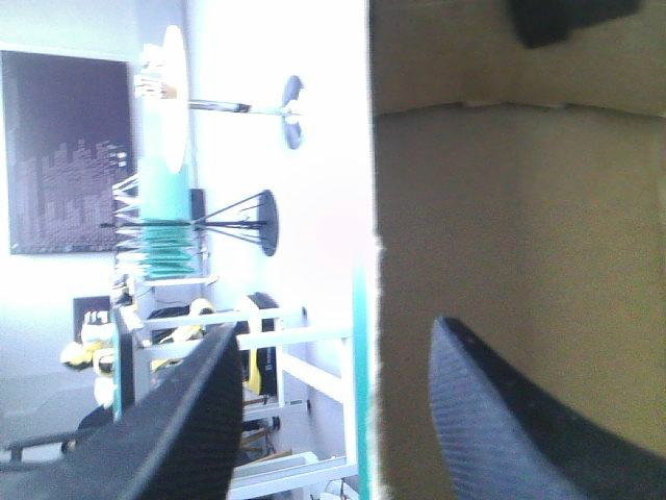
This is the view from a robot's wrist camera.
Q1. Tell me how far into the scene pixel (30,93) sits, measured from the camera. Report lengths in feet.
A1. 13.8

Q2. Compute the depth of pixel (48,22) in camera coordinates. Report lengths in feet.
A2. 14.0

Q3. Who's closer to the camera, pixel (72,175) or pixel (319,134)?
A3. pixel (319,134)

Q4. What's the camera depth reading for pixel (496,363)? Report lengths in feet.
A4. 0.3

Q5. In this photo, does pixel (28,141) lie less than 31ft from the point the shot was taken from?
A5. Yep.

Q6. Say the depth of pixel (39,183). Report lengths in feet.
A6. 13.9

